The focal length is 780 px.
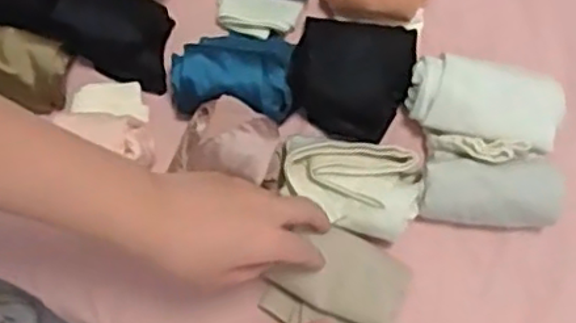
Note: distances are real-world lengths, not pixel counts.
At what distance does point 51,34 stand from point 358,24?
23.0 centimetres

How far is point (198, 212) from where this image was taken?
1.426ft

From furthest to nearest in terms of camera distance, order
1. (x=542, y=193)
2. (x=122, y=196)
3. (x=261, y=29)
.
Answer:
(x=261, y=29) → (x=542, y=193) → (x=122, y=196)

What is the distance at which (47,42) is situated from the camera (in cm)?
57.4

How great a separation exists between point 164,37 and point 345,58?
5.53 inches

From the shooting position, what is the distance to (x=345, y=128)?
1.882ft

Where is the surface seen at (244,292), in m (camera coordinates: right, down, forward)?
(-0.032, 0.095, 0.571)

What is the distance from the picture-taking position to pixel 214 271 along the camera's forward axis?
453 millimetres

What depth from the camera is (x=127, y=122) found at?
0.561 meters

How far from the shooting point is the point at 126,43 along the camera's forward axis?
22.33 inches

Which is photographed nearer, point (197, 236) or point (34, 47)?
point (197, 236)

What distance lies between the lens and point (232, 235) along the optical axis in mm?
444

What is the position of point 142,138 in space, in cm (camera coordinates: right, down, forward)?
(-10.7, -1.7, 56.6)

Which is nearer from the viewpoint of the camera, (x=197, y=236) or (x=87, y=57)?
(x=197, y=236)

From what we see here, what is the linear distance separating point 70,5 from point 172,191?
21.9 cm

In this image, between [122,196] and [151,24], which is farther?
[151,24]

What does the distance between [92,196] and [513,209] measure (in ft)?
0.992

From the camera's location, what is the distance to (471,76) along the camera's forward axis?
56.5 cm

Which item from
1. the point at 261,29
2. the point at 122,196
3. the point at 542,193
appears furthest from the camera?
the point at 261,29

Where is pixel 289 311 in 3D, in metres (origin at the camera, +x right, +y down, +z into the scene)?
(0.001, 0.108, 0.562)

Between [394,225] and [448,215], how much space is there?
0.041m

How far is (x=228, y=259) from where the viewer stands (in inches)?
17.72

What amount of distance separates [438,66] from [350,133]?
3.14 inches
